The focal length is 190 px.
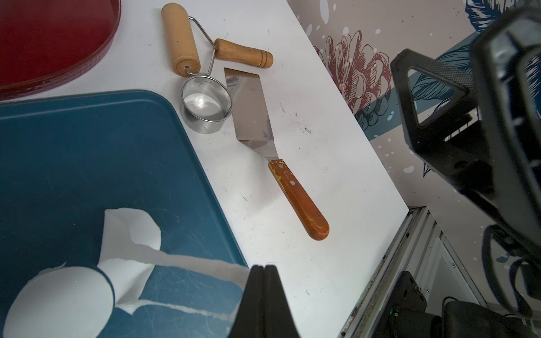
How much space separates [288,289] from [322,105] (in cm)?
42.5

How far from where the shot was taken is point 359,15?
1.558ft

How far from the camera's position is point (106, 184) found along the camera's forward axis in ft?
0.656

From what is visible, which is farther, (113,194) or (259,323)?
(113,194)

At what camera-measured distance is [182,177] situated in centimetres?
23.8

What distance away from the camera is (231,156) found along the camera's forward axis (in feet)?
0.942

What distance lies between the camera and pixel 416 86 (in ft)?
1.451

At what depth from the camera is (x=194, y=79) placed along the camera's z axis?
26.3 cm

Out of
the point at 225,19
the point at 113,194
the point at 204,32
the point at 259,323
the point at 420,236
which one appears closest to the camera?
the point at 259,323

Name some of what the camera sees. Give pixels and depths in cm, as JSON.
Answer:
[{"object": "dumpling wrapper", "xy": [58, 304], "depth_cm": 15.6}, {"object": "glossy red round tray", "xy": [44, 44], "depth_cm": 21.7}, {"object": "white table", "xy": [308, 97], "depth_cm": 42.8}, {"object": "blue board", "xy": [87, 152], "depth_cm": 20.2}, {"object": "spatula", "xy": [255, 116], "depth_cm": 33.5}, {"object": "pale wooden roller", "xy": [180, 37], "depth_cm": 26.8}]

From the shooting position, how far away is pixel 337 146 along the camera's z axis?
1.379 ft

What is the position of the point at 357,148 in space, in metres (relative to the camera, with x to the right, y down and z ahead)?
(0.217, -0.039, 0.455)

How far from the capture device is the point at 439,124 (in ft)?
0.528

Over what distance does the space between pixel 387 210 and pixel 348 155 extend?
0.145m

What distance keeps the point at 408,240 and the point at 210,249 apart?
17.74 inches

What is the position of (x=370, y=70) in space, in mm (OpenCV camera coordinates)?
(272, -233, 500)

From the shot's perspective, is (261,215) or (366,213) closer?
(261,215)

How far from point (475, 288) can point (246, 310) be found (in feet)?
2.408
